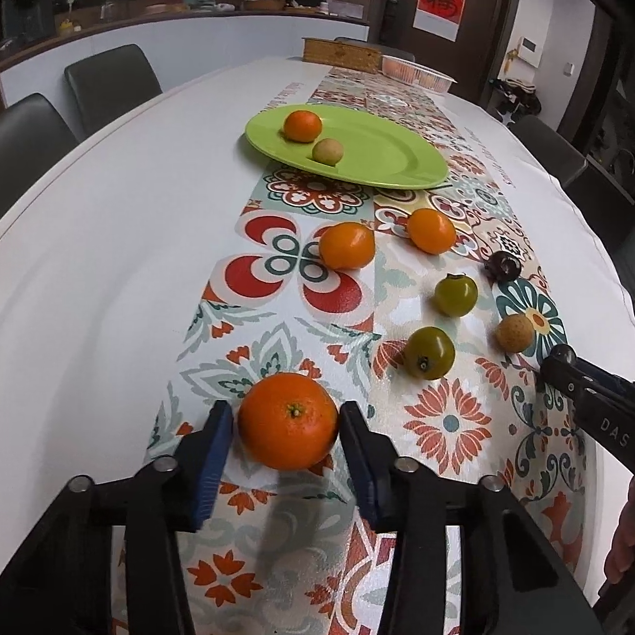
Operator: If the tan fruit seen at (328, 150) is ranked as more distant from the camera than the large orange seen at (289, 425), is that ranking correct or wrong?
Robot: correct
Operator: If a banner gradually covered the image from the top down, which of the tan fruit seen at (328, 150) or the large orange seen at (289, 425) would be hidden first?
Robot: the tan fruit
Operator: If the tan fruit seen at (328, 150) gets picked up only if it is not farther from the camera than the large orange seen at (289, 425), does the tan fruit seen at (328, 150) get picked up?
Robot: no
